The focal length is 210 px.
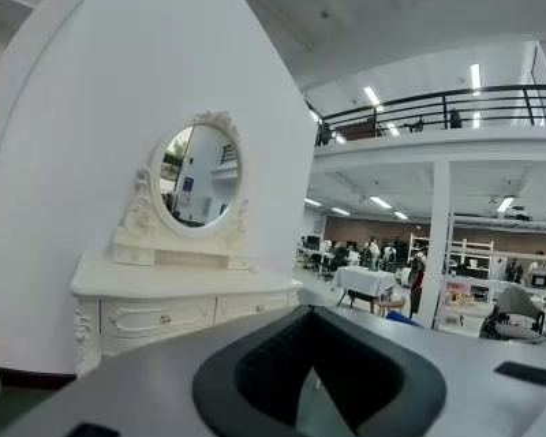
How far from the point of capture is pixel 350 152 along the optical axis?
3.641 m

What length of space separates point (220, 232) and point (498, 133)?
3.475 metres

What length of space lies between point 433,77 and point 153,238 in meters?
5.450

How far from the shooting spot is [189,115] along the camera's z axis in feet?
3.396

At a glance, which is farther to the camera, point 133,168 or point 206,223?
point 206,223

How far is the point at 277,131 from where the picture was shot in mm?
1478

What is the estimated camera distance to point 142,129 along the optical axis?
35.87 inches

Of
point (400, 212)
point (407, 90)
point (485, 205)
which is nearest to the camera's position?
point (485, 205)

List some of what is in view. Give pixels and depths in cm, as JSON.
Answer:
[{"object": "dressing table", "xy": [179, 298], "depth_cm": 70.0}]

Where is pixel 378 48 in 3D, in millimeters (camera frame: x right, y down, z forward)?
(1987, -3449, 3052)

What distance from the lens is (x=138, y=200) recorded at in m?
0.922

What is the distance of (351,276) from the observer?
8.523 feet

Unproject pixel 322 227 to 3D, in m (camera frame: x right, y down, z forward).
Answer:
(1.416, 0.264, 5.817)

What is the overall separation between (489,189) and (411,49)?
3.160 meters

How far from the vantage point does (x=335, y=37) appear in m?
3.408

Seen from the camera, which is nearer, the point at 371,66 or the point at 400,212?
the point at 371,66

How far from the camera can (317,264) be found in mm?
5944

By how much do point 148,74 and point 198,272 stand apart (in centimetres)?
101.1
